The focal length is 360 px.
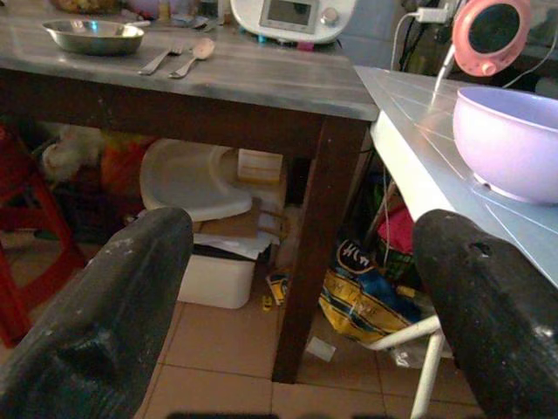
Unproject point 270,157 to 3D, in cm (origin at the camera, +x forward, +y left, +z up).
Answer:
(100.1, 3.0, 14.8)

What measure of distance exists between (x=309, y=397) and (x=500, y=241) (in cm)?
87.1

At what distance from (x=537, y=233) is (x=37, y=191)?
0.971 m

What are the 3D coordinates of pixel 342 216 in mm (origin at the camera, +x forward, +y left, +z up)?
(561, -97, -12)

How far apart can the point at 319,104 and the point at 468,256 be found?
0.410m

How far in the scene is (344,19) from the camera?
28.66 inches

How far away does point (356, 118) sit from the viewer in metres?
0.465

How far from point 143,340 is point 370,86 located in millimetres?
575

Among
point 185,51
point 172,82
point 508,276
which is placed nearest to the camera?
point 508,276

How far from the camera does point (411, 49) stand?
89.5 cm

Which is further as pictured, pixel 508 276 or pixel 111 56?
pixel 111 56

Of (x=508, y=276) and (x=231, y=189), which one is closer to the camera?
(x=508, y=276)

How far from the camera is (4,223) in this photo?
96.0 cm

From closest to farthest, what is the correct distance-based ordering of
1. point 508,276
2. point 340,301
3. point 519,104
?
point 508,276 < point 519,104 < point 340,301

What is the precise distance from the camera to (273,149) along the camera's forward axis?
51.6cm

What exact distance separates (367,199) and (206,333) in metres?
0.625

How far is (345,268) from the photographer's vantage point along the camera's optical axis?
0.912m

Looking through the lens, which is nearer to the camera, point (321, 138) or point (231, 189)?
point (321, 138)

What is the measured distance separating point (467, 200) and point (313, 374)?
736mm

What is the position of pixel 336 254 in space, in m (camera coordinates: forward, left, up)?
(0.942, -0.149, -0.120)

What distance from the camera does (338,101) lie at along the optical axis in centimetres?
46.1

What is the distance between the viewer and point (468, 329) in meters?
0.072

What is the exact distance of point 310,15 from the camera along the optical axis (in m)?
0.733
